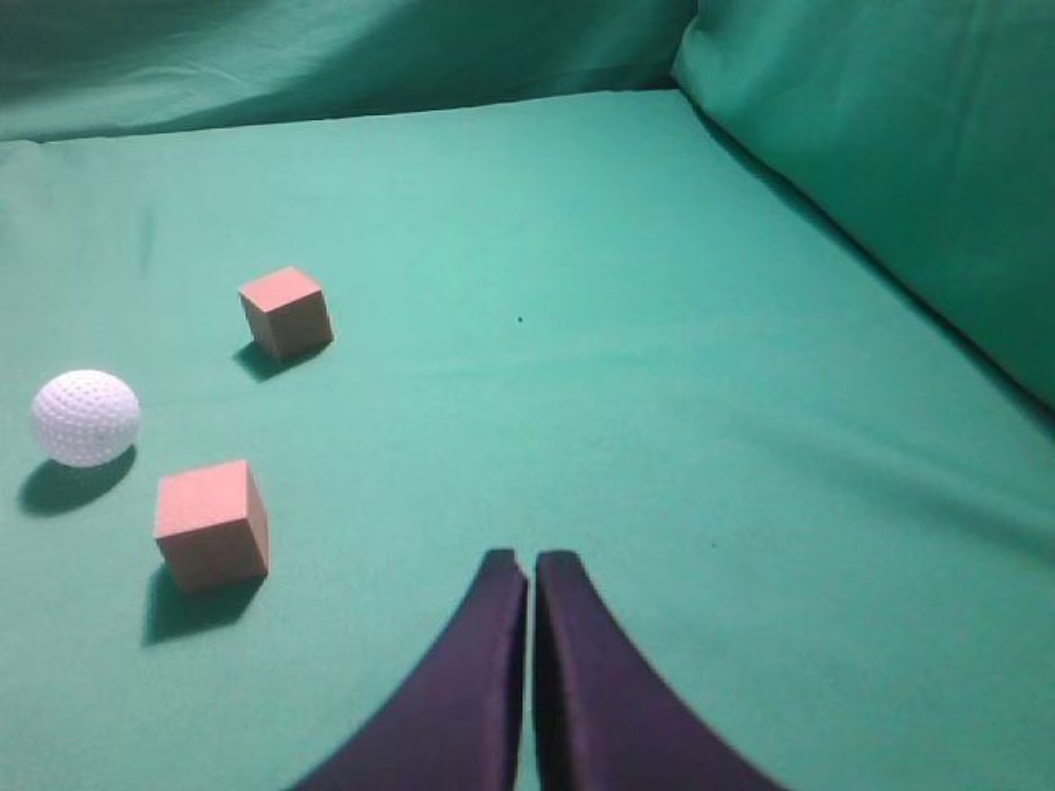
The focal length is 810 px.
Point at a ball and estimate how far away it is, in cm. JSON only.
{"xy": [83, 417], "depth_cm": 32.2}
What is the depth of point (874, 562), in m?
0.278
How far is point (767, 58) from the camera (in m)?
0.507
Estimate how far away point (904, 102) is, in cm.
38.3
